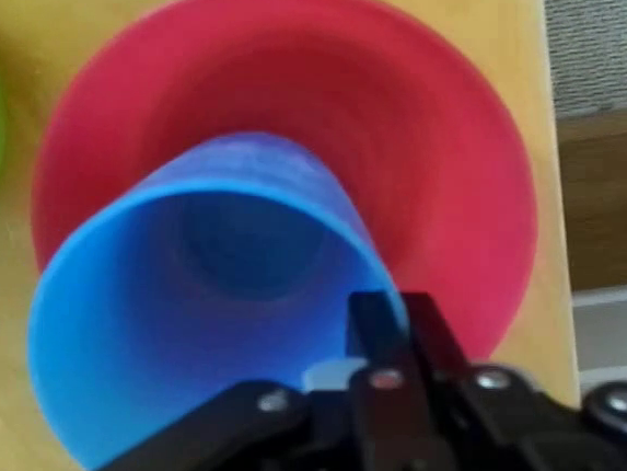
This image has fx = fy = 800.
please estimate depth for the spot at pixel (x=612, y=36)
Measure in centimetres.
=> Depth: 97.6 cm.
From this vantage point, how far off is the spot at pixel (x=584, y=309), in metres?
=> Maybe 1.049 m.
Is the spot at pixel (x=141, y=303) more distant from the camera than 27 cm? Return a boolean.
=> False
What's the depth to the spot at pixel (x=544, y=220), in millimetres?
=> Approximately 237 mm.
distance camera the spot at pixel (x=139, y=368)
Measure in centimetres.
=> 18.6 cm from the camera.
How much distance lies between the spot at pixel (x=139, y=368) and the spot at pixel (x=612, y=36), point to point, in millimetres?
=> My estimate is 916 mm.
